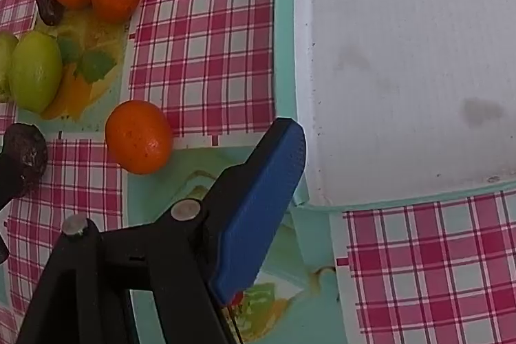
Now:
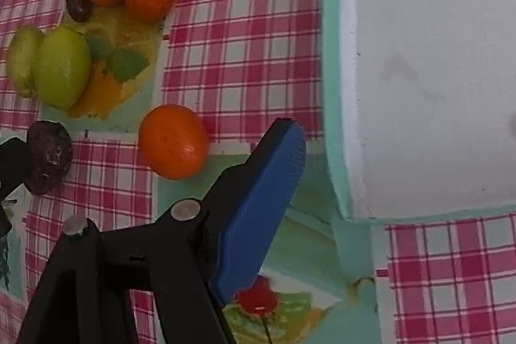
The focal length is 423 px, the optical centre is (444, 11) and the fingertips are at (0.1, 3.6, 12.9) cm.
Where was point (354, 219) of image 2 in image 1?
[310, 206]
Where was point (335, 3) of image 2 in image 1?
out of view
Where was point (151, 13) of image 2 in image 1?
[118, 14]
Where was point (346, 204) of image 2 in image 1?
[300, 193]
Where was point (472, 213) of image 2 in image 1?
[429, 199]
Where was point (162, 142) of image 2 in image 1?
[127, 138]
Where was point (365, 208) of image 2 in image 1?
[322, 196]
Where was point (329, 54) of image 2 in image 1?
[284, 45]
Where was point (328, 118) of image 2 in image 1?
[284, 109]
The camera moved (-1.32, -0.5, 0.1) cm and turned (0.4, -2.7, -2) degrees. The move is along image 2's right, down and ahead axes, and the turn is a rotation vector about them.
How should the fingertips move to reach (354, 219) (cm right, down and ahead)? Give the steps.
Same point in image 1: (310, 206)
Lens distortion: too large to triangulate
Depth ≈ 14.2 cm
Right of the camera ≈ -3.4 cm
Down from the camera ≈ 7.8 cm
Offset = (right, down, depth) − fingertips = (-3.4, 7.8, 14.2) − (0.1, 3.6, 12.9) = (-3.5, 4.2, 1.3) cm
Would the fingertips close on that exact spot? no
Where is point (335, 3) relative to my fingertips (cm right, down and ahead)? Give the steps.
Same point in image 1: out of view, so can't triangulate
Depth ≈ 18.7 cm
Right of the camera = (x − centre x) × depth ÷ focal length = (335 − 444) × 18.7 ÷ 423 = -4.8 cm
Down from the camera = (y − centre y) × depth ÷ focal length = (3 − 11) × 18.7 ÷ 423 = -0.4 cm
Offset = (right, down, depth) − fingertips = (-4.8, -0.4, 18.7) − (0.1, 3.6, 12.9) = (-4.9, -4.0, 5.8) cm
Would the fingertips close on that exact spot? no
